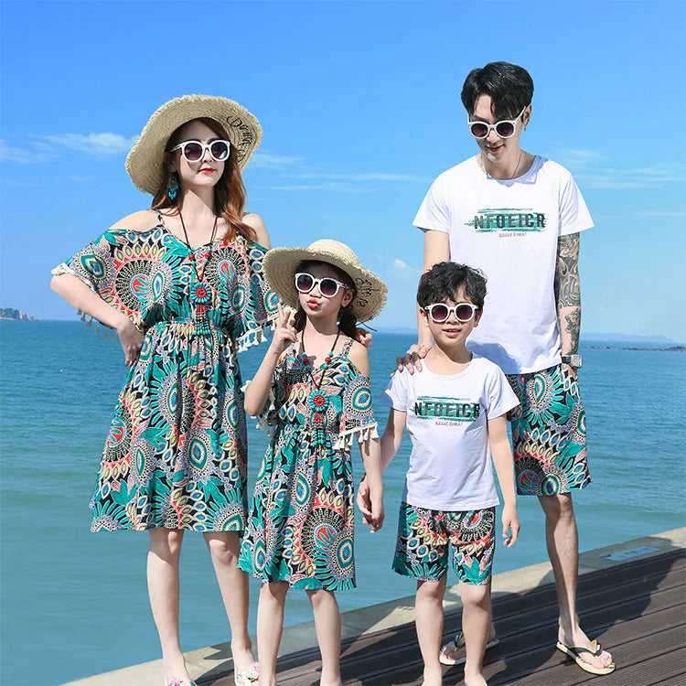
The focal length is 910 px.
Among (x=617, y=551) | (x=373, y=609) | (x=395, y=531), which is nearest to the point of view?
(x=373, y=609)

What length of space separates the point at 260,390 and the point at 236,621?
860 mm

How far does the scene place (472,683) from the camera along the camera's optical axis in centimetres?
300

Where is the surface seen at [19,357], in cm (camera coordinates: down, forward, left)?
(96, 6153, 2184)

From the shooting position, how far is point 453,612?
388 centimetres

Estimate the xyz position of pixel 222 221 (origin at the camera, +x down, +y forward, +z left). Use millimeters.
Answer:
(-422, 3176, 419)

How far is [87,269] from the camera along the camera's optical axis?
3105 mm

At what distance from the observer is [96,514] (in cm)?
304

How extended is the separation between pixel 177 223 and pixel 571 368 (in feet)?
4.91

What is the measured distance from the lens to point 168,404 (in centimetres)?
300

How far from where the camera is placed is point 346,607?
7211 mm

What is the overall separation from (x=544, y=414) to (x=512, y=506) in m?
0.49

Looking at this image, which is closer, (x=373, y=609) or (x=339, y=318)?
(x=339, y=318)

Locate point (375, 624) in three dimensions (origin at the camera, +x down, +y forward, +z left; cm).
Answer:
(115, 373, -13)

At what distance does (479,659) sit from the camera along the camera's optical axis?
9.84 ft

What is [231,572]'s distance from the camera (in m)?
3.10

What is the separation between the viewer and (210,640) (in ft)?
22.7

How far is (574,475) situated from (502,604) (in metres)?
0.94

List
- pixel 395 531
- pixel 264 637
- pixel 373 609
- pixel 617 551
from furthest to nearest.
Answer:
1. pixel 395 531
2. pixel 617 551
3. pixel 373 609
4. pixel 264 637

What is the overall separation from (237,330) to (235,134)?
715mm

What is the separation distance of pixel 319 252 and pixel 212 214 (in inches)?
19.3

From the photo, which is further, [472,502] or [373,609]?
[373,609]

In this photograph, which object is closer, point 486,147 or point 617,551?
point 486,147
